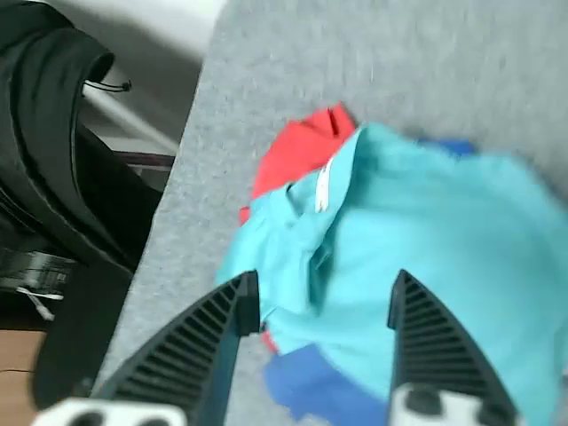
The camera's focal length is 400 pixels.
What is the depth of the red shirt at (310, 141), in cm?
37.4
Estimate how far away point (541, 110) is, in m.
0.311
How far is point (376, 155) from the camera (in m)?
0.298
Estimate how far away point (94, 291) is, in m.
0.782
